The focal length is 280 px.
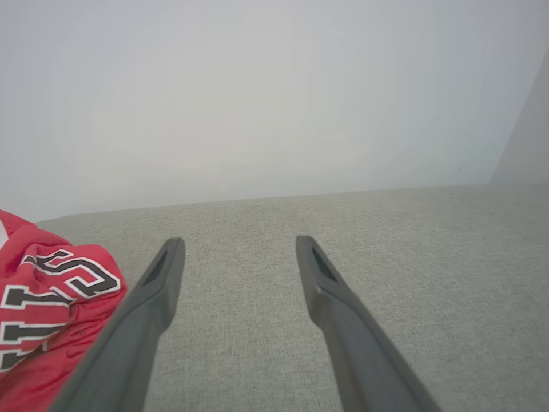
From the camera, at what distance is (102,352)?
5.8 cm

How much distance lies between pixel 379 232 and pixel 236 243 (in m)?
0.17

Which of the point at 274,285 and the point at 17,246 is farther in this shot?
the point at 274,285

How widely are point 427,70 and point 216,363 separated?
1.980ft

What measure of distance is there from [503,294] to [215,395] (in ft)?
0.86

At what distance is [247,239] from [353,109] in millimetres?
369

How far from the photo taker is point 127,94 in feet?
1.50

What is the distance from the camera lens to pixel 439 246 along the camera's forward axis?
1.063 ft

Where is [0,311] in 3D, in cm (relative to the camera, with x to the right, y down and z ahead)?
(-15.6, 6.1, 14.2)

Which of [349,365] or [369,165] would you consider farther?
[369,165]

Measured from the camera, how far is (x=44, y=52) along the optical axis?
0.40m

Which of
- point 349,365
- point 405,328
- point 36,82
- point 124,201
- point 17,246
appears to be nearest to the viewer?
point 349,365

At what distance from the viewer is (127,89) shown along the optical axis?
45.4 centimetres

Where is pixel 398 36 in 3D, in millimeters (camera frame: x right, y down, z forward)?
(216, -298, 505)

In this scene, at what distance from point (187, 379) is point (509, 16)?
2.481 ft

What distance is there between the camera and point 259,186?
60.3cm

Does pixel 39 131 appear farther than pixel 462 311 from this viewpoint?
Yes

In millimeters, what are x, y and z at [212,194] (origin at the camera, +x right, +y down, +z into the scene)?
(-134, -25, 589)

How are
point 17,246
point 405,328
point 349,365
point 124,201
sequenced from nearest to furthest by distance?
point 349,365 → point 17,246 → point 405,328 → point 124,201

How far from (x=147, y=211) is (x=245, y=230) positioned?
6.46 inches

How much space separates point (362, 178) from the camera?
0.65 meters

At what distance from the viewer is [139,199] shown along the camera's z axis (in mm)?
564

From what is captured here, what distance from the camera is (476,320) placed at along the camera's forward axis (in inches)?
9.70
